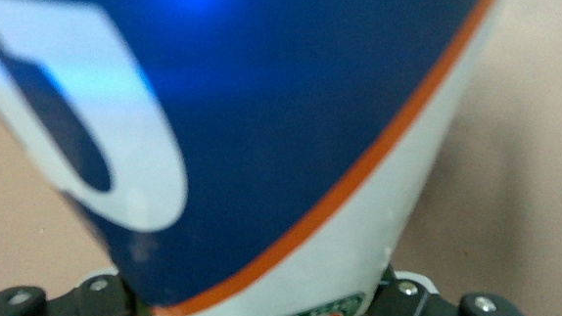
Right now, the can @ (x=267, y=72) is 12.1 centimetres from the gripper tips.
